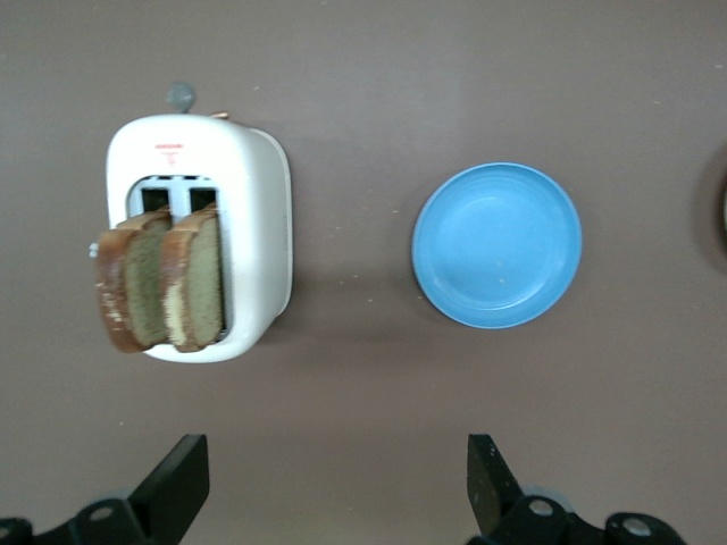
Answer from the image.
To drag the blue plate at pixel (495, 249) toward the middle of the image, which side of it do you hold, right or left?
left
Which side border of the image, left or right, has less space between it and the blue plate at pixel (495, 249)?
right
